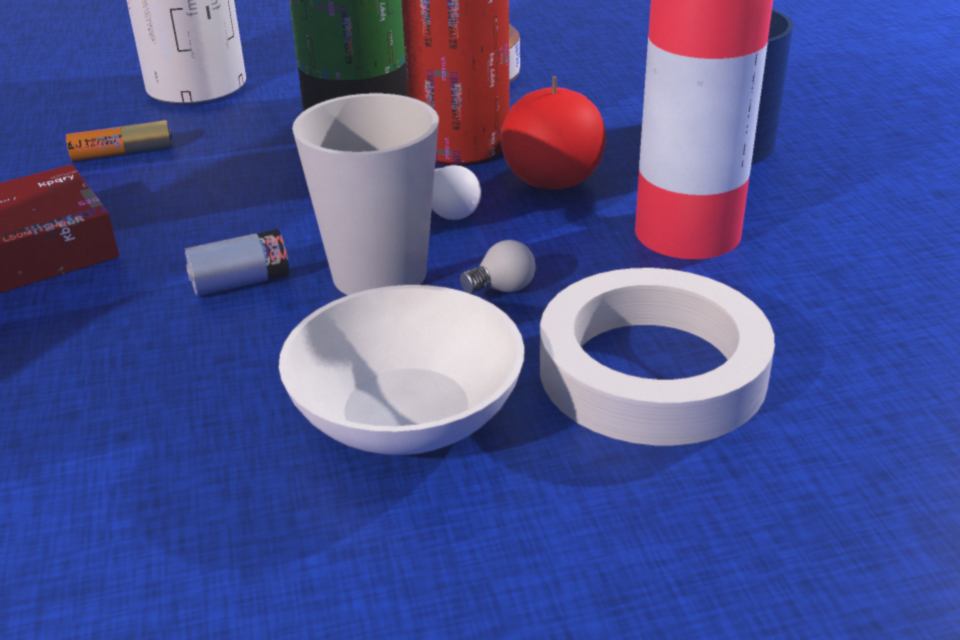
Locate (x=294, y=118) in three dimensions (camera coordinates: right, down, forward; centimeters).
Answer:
(-13.2, -14.3, 75.5)

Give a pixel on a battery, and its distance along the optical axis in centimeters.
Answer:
[119, 140], 70.1 centimeters

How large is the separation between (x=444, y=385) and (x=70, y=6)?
2.211 feet

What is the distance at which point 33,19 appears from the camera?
3.095ft

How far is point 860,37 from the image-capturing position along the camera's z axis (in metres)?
0.861

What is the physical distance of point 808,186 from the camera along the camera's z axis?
65.4cm

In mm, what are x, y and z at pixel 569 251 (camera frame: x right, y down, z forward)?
(50, -38, 598)

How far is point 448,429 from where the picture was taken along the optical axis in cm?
42.8

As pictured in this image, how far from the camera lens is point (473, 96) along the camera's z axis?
2.158 ft

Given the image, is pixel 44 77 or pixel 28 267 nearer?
pixel 28 267

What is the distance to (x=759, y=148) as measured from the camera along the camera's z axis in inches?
26.65

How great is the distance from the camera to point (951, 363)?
506 millimetres

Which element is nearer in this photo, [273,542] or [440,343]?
[273,542]

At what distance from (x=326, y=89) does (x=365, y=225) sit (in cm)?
21.9

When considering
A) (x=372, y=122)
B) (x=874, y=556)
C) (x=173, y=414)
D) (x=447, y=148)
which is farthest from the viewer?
(x=447, y=148)

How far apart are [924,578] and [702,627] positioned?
89 millimetres

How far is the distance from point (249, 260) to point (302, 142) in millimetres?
80

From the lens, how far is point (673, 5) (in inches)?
20.38
